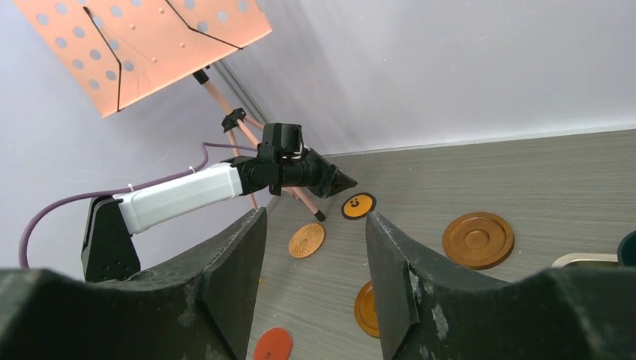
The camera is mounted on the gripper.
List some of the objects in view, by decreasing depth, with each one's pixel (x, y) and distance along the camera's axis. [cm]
1. round cork coaster: [310, 238], 76.8 cm
2. round cork coaster: [478, 241], 53.4 cm

